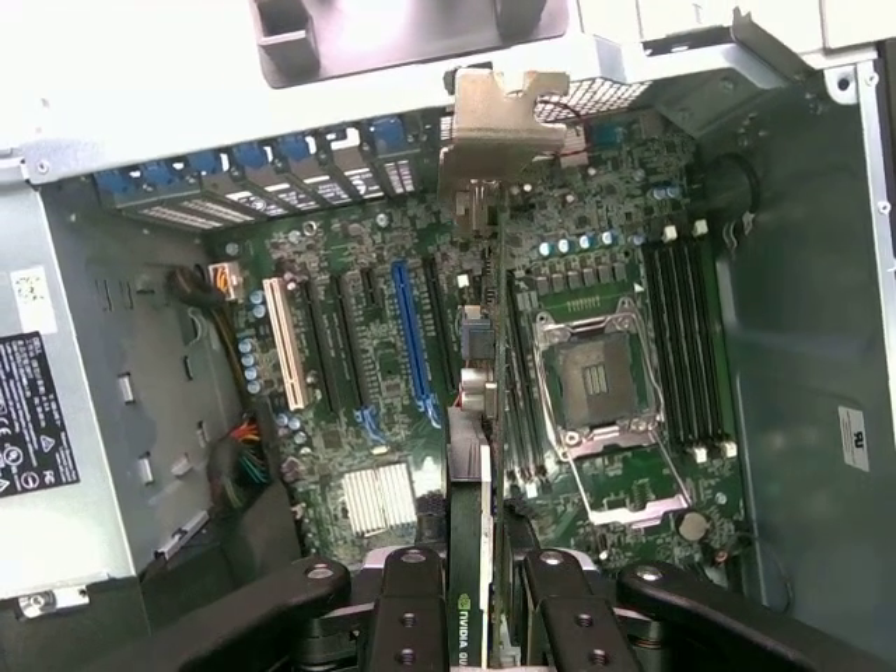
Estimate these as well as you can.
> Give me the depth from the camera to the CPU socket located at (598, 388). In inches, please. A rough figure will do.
15 in
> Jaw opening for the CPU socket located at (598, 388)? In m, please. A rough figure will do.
0.08 m
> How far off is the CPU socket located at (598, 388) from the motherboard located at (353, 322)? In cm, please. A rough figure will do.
17 cm
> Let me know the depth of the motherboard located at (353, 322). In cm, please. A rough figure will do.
37 cm
